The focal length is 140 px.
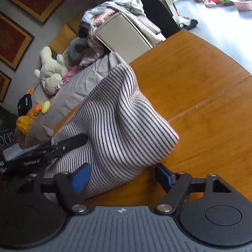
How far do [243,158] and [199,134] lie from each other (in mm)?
58

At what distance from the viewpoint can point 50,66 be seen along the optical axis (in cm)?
140.6

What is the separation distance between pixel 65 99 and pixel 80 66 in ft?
1.278

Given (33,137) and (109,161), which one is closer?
(109,161)

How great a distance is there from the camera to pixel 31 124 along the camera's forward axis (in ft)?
5.804

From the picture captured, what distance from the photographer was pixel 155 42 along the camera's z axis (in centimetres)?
98.2

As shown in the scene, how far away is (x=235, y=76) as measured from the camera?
0.482 feet

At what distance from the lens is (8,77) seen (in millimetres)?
1727

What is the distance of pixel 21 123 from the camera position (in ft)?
5.526

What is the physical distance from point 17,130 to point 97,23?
210.7cm

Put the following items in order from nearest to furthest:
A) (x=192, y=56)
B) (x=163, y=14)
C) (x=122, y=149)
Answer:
(x=122, y=149)
(x=192, y=56)
(x=163, y=14)

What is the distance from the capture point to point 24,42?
137.4 cm

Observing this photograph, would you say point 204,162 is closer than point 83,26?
Yes

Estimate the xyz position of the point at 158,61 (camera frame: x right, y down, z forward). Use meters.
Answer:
(0.073, -0.146, 0.293)

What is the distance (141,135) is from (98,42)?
1003mm

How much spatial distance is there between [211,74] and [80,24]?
97.0 centimetres

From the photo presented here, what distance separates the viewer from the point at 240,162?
0.330 ft

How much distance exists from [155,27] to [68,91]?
0.968m

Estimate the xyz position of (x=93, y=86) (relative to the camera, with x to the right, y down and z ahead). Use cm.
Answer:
(-25.1, -31.2, 108.2)

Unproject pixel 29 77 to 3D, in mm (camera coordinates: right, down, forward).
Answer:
(-1491, -781, 1780)

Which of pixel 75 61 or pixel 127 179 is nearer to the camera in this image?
pixel 127 179

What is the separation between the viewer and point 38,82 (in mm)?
1853

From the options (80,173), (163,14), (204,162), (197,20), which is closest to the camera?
(80,173)
